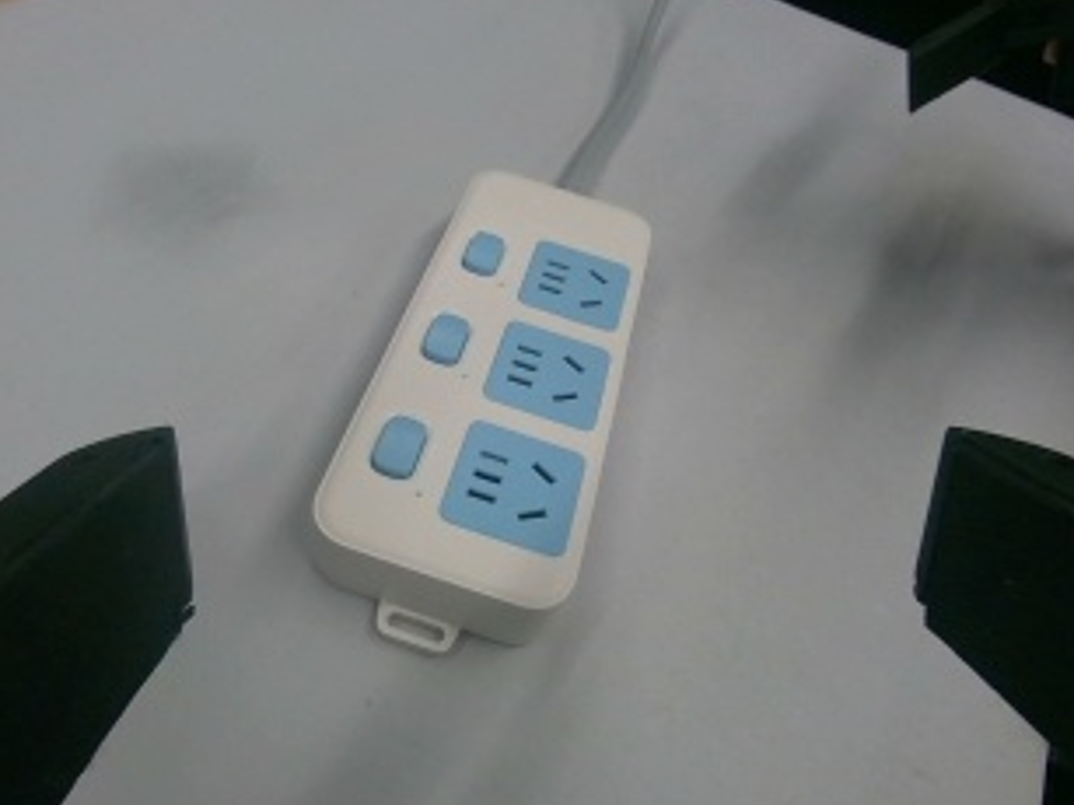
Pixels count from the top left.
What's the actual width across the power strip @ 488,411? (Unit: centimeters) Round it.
7 cm.
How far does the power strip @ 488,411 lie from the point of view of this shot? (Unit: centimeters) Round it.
22 cm.
